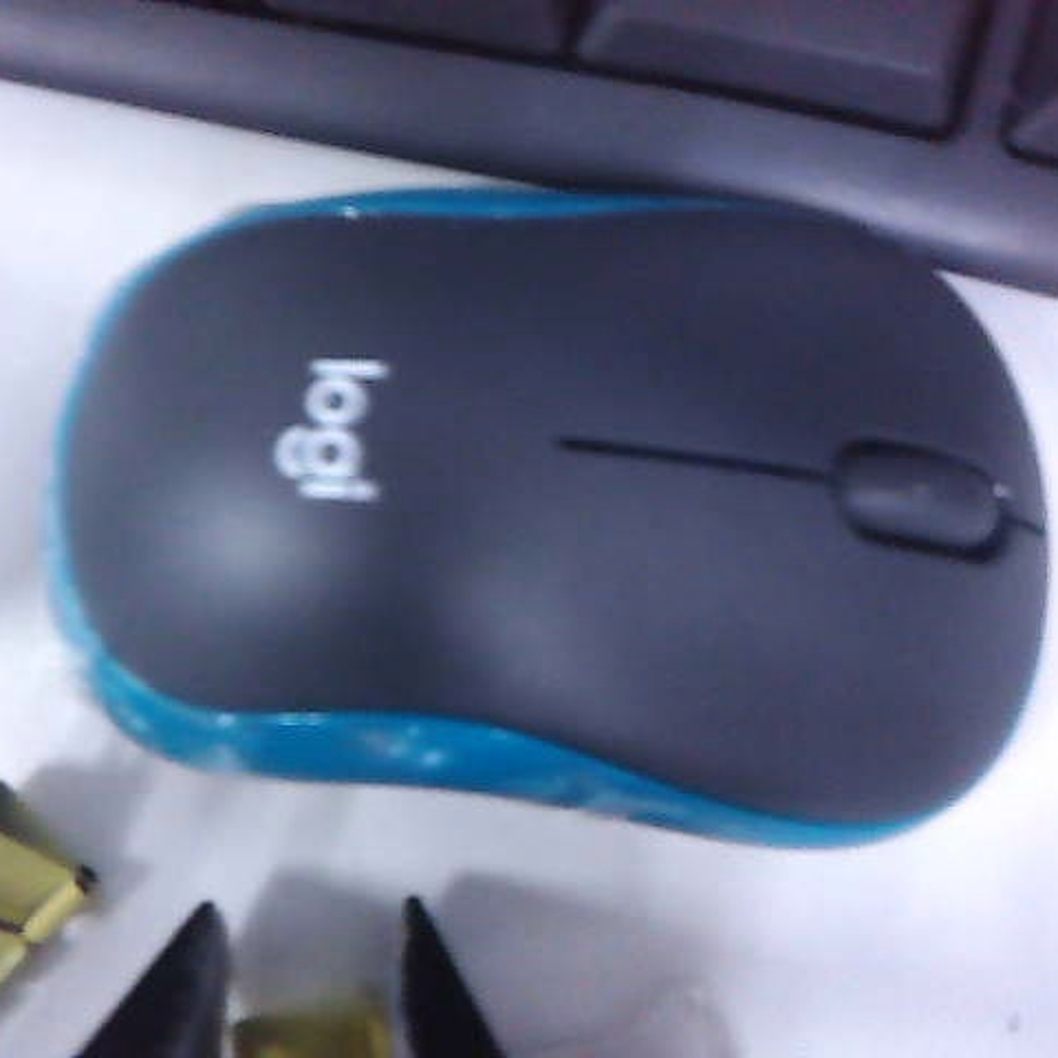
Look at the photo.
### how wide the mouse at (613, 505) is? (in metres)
about 0.052 metres

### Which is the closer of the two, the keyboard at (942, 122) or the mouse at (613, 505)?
the mouse

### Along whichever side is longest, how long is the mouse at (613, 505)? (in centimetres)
about 8.9 centimetres

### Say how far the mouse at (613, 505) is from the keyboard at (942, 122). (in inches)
about 2.2 inches

